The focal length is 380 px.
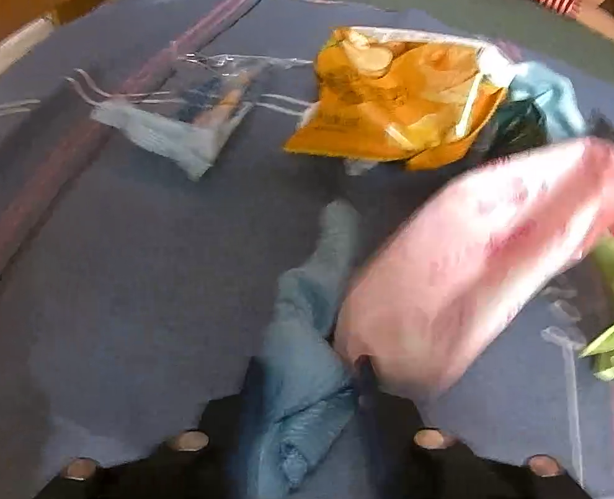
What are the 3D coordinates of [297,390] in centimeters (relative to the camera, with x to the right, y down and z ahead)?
(-0.3, 4.3, 11.2)

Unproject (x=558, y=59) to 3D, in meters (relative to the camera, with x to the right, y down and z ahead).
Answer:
(0.341, -0.268, 0.393)

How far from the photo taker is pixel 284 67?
285 mm

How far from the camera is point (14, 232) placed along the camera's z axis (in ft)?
0.568

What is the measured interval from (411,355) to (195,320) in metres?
0.086

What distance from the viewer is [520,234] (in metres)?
0.115

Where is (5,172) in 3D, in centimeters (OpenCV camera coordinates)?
(-20.7, -5.7, 19.8)

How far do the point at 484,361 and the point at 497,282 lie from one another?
4.9 cm

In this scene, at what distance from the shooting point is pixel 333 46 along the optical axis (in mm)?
185

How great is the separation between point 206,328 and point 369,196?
10.5 centimetres

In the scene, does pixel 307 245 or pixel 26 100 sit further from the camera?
pixel 26 100

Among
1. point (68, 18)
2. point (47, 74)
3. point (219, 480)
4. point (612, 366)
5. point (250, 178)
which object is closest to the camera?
point (219, 480)

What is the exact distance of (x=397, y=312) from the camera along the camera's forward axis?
0.390 feet

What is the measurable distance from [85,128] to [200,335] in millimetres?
193

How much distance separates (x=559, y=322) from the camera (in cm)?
15.2

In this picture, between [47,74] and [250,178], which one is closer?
[250,178]

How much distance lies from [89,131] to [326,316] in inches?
8.54

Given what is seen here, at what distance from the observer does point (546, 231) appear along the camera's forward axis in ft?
0.367

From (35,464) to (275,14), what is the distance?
45.0 cm

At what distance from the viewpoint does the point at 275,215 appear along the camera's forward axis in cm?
18.5

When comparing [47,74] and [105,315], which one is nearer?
[105,315]

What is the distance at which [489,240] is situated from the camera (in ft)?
0.387

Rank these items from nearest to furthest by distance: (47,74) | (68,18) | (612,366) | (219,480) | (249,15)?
(219,480) < (612,366) < (47,74) < (249,15) < (68,18)
